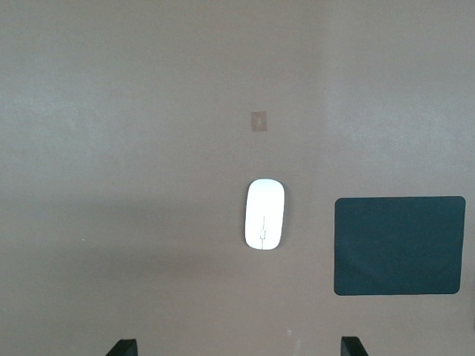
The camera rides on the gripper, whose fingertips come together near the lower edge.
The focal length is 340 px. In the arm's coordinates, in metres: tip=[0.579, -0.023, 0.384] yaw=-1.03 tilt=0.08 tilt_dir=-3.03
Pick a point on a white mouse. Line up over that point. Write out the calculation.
White mouse: at (264, 200)
Going straight down, the gripper lands at: (264, 215)
Error right in the image ≈ 0.002 m
Error up in the image ≈ 0.025 m
Image right, in the arm's axes = (cos(yaw), sin(yaw)) = (cos(-1.03), sin(-1.03)) = (0.515, -0.857)
Image up, in the arm's axes = (-sin(yaw), cos(yaw)) = (0.857, 0.515)
Move = error right × image right + error up × image up = 0.002 × (0.515, -0.857) + 0.025 × (0.857, 0.515) = (0.022, 0.011) m
New position = tip + move = (0.579, -0.023) + (0.022, 0.011) = (0.601, -0.012) m
Length of the move = √(0.022² + 0.011²) = 0.025 m
Lined up to begin with (within 0.02 m)? 0.025 ≥ 0.02, so no
